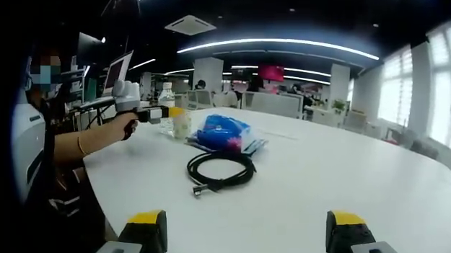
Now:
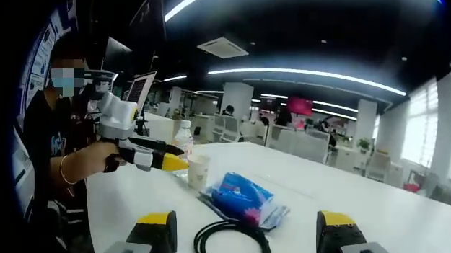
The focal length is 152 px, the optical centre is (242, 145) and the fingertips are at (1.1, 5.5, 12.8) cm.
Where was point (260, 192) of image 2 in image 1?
[238, 123]
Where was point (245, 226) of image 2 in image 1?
[230, 154]
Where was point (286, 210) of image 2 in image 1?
[264, 141]
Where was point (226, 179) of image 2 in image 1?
[208, 121]
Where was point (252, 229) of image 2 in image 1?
[235, 154]
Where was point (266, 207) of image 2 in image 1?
[245, 136]
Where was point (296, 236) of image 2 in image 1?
[277, 160]
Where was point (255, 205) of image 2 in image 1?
[236, 134]
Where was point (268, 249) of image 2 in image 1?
[252, 165]
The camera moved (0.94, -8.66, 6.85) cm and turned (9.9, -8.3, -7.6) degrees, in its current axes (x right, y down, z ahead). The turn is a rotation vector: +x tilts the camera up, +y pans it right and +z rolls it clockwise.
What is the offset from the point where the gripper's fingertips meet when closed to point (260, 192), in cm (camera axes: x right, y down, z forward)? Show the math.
In image 1: (238, 123)
Lens distortion: small
Corrected for the turn = (238, 123) rotated by (-9.9, 8.3, 7.6) degrees = (261, 150)
Disparity in y = 150 − 192 = -42 px
Pixels from centre = 150 − 145 = 5 px
Depth = (focal length × move down − pixels from centre × move ahead) / disparity = (152 × (-8.66) − 5 × 6.85) / (-42) = (-1316.32 − 34.25) / (-42) = -1350.57 / (-42) = 32.2 cm
Right of the camera ≈ 3.9 cm
Down from the camera ≈ 10.4 cm
Offset = (right, down, depth) − fingertips = (3.9, 10.4, 32.2) − (1.1, 5.5, 12.8) = (2.8, 4.9, 19.4) cm
Between the fingers? no
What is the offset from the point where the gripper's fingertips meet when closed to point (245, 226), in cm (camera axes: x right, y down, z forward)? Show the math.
In image 1: (230, 154)
Lens distortion: too large to triangulate
Depth ≈ 28.0 cm
Right of the camera ≈ 0.6 cm
Down from the camera ≈ 16.6 cm
Offset = (right, down, depth) − fingertips = (0.6, 16.6, 28.0) − (1.1, 5.5, 12.8) = (-0.5, 11.1, 15.2) cm
Between the fingers? no
